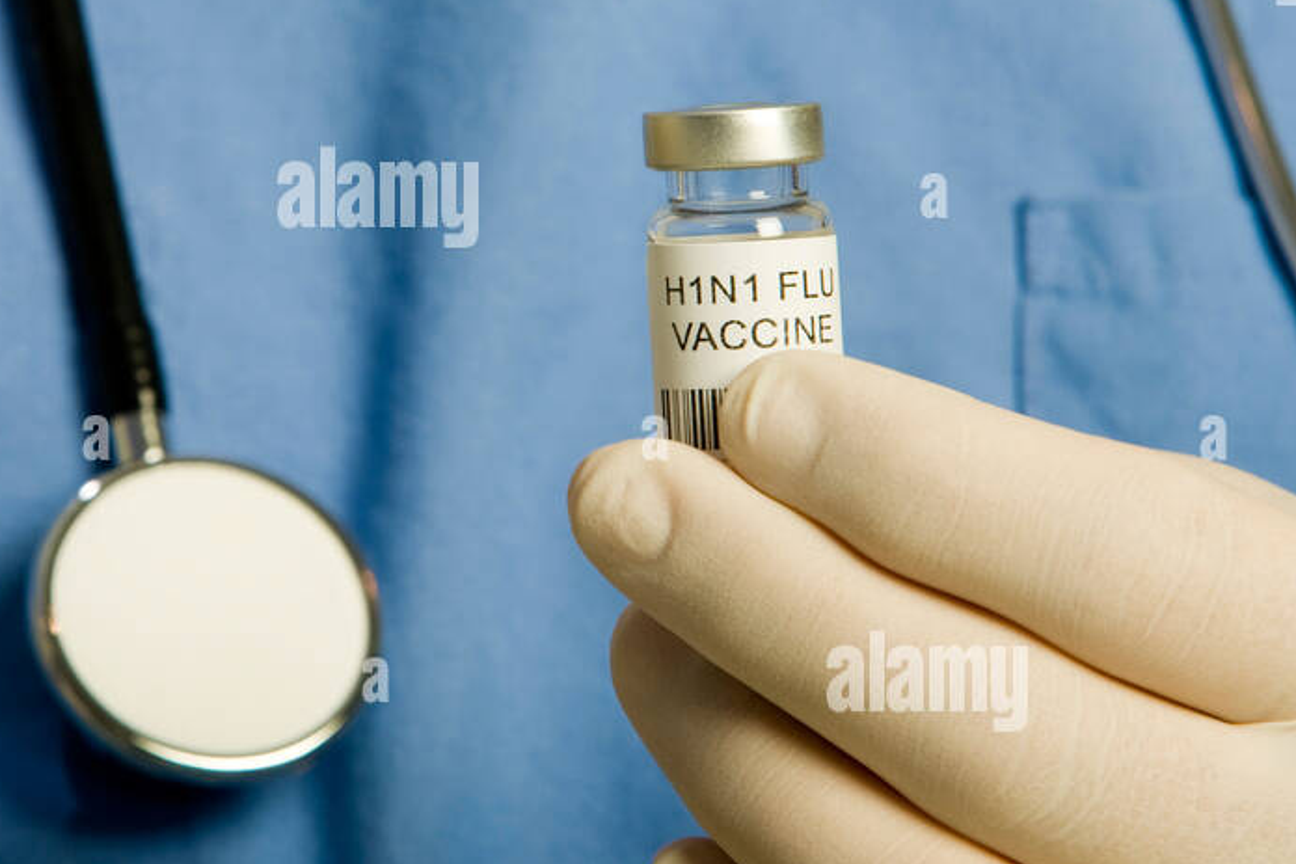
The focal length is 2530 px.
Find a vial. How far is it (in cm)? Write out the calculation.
Location: (734, 254)
Edges: (708, 451), (756, 107)
Span in pixels = √((756 - 708)² + (451 - 107)²) = 347 px
Physical span ≈ 3.7 cm
Distance = focal length × physical span / span in pixels = 2530 × 3.7 / 347 = 27.0 cm
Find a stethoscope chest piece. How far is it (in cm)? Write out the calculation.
Location: (205, 621)
Edges: (45, 540), (362, 695)
Span in pixels = √((362 - 45)² + (695 - 540)²) = 353 px
Physical span ≈ 4.3 cm
Distance = focal length × physical span / span in pixels = 2530 × 4.3 / 353 = 30.8 cm
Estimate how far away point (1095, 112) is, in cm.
35.1
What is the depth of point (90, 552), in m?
0.312
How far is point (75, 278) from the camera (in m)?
0.336
